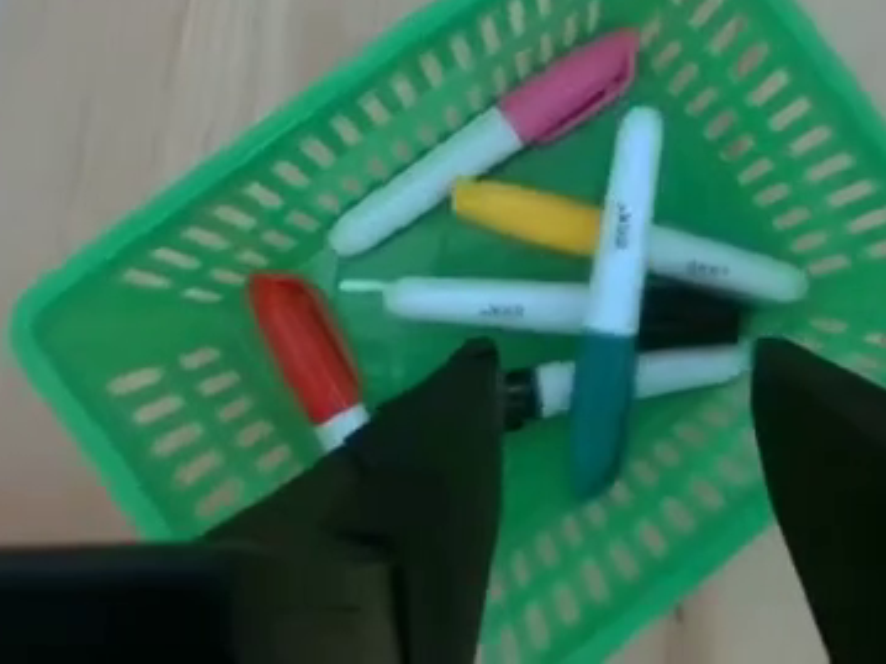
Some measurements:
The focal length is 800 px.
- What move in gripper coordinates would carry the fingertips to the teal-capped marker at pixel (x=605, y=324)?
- Right by 0.2 cm, down by 2.3 cm and forward by 5.9 cm.
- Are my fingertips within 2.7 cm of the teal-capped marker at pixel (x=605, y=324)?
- No.
